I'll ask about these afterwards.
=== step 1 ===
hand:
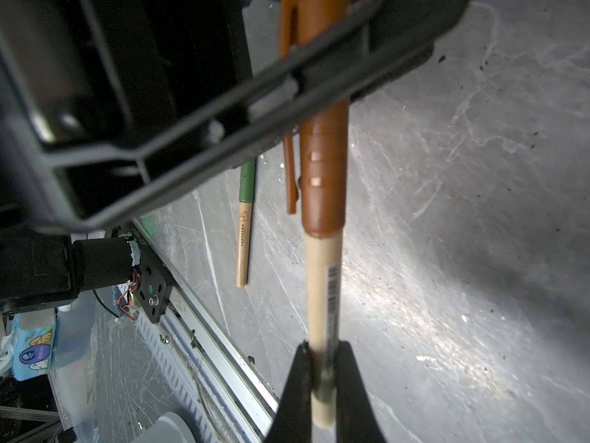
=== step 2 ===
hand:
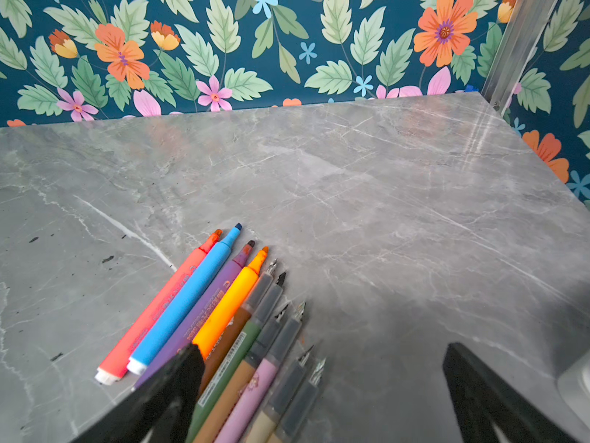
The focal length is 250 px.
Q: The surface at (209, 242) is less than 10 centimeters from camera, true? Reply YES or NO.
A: NO.
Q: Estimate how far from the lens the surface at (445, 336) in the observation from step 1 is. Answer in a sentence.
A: The surface at (445, 336) in the observation from step 1 sits about 14.7 centimeters away.
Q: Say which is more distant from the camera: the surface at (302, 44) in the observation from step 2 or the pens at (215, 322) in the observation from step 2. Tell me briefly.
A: The surface at (302, 44) in the observation from step 2.
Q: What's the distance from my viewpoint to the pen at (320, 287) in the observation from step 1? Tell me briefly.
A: 7.4 centimeters from the camera.
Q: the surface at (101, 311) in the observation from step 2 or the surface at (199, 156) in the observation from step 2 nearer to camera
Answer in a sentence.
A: It's the surface at (101, 311) in the observation from step 2.
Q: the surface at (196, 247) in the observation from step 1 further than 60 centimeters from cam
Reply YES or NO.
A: NO.
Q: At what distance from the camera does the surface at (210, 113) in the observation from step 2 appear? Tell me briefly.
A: About 41.9 centimeters from the camera.
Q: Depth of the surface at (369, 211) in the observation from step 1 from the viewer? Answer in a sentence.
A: It's about 17.5 centimeters away.
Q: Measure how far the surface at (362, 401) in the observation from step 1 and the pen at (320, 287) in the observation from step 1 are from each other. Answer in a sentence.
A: I get 3.0 centimeters.
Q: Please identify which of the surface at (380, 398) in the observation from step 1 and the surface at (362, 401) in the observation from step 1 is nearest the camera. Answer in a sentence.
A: The surface at (362, 401) in the observation from step 1 is nearer.
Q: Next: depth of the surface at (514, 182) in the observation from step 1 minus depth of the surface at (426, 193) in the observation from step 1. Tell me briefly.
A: Looks like -2.8 centimeters.
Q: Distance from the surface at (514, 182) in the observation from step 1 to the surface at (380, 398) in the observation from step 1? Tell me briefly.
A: 15.9 centimeters or so.
